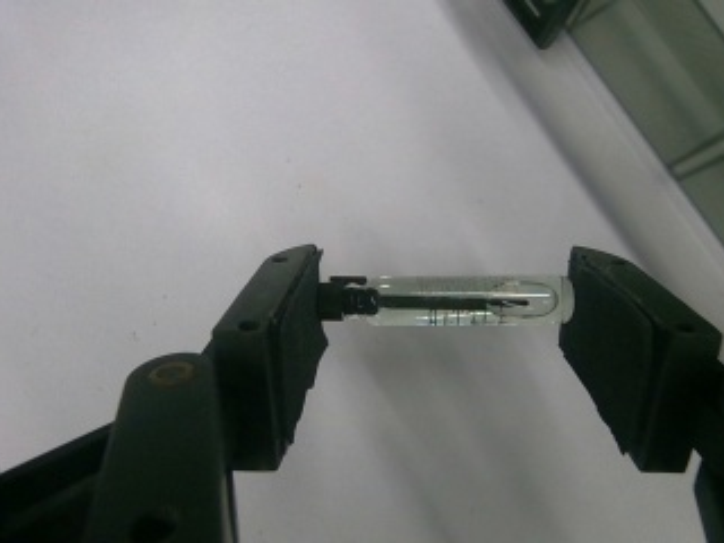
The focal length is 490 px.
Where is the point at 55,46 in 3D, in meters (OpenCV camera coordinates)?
(-0.084, -0.062, 0.142)

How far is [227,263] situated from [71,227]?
0.144 feet

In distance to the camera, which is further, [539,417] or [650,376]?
[539,417]

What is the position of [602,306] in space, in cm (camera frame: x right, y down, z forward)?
(4.1, 0.6, 8.0)

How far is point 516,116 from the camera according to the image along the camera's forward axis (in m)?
0.128

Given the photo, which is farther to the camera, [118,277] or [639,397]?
[118,277]

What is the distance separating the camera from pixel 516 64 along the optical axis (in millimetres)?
129

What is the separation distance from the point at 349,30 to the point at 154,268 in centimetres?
8.3

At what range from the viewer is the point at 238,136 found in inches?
5.33

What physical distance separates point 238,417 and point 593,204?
0.102 metres

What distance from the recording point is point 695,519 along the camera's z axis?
0.383 ft

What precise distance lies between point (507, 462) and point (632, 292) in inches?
2.64

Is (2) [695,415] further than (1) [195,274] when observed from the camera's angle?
No

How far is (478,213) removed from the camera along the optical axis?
128 millimetres

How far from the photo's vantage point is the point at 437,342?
0.127 metres

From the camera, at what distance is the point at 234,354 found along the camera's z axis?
0.231 feet

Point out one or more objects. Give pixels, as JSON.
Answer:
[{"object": "small clear glass tube", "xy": [458, 304]}]

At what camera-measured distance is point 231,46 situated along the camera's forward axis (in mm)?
137
